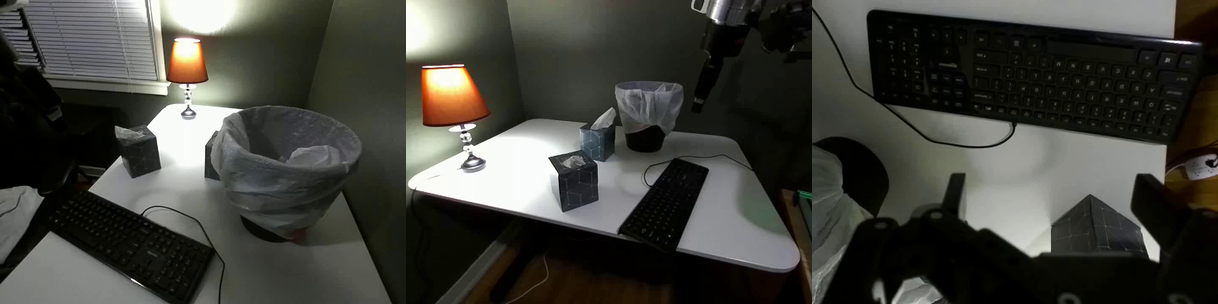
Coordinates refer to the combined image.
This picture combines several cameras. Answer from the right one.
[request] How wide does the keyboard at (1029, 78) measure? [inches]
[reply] roughly 5.3 inches
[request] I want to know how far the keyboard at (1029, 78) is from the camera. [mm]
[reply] roughly 432 millimeters
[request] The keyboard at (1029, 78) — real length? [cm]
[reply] roughly 45.4 centimeters
